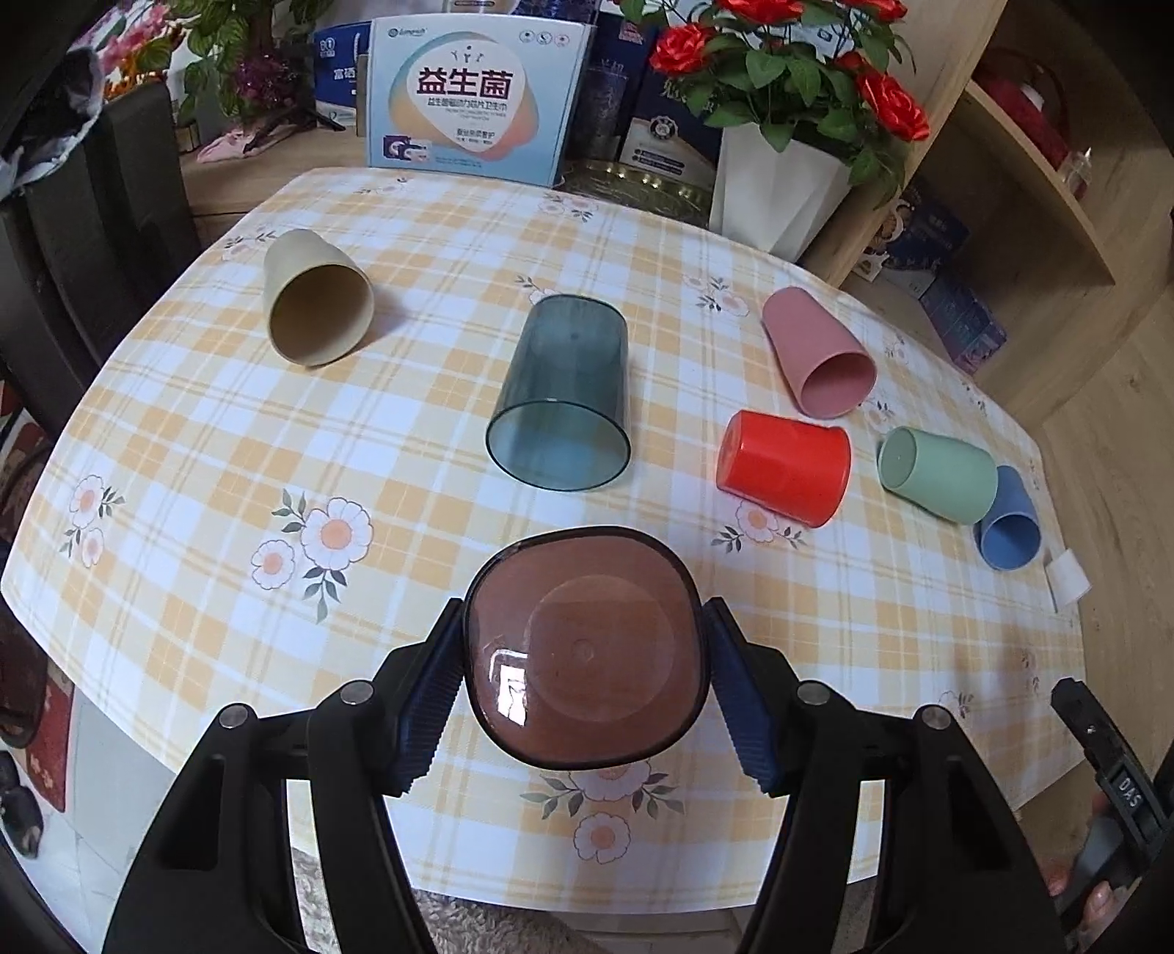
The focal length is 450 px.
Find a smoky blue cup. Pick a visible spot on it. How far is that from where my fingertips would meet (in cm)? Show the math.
Where the fingertips would meet: at (583, 605), depth: about 13.1 cm
Smoky blue cup: at (560, 396), depth: about 18.9 cm
Forward = object depth - fingertip depth = 18.9 - 13.1 = 5.8 cm
Right of the fingertips: about -1.0 cm
Down from the fingertips: about -7.3 cm
Total distance = sqrt(forward^2 + right^2 + down^2) = sqrt(5.8^2 + (-1.0)^2 + (-7.3)^2) = 9.4 cm
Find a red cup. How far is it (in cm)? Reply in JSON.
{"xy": [785, 466], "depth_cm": 22.7}
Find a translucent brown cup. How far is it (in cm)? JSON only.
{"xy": [587, 649], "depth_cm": 10.5}
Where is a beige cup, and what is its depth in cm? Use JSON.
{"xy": [316, 309], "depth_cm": 24.8}
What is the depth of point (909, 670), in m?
0.233
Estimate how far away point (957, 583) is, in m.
0.284
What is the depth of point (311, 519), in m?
0.201
